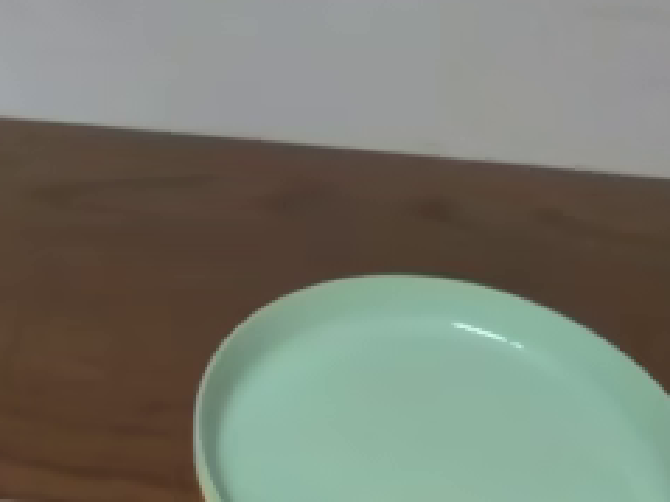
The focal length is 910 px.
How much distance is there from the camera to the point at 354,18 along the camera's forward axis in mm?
572

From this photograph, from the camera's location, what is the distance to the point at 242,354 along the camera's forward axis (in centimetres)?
36.0

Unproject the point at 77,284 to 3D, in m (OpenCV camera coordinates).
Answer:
(-0.126, 0.016, 0.433)

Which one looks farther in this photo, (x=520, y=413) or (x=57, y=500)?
(x=520, y=413)

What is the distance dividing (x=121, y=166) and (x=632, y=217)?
0.316 meters

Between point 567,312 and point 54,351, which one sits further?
point 567,312

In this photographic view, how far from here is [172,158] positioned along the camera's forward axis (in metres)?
0.570

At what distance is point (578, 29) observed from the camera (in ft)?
1.915

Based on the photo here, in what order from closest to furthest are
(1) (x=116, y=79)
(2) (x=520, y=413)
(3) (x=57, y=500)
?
(3) (x=57, y=500) → (2) (x=520, y=413) → (1) (x=116, y=79)

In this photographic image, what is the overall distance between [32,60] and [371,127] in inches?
8.89

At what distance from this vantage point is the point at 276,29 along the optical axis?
57.3 cm

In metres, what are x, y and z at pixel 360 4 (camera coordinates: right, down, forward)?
(0.014, -0.152, 0.567)

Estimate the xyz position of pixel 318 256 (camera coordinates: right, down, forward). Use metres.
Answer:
(-0.010, 0.003, 0.489)

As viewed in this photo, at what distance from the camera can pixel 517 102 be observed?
0.606 meters

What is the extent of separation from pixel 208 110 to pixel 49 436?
0.999ft

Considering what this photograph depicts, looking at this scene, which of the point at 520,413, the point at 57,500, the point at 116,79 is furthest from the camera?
the point at 116,79

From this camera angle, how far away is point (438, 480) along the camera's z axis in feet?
1.123

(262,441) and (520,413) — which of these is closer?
(262,441)

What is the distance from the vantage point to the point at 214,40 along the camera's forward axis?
575 millimetres

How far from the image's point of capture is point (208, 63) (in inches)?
22.92

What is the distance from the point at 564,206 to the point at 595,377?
8.70 inches

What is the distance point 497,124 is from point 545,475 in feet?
1.022

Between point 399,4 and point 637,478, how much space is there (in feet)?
1.086
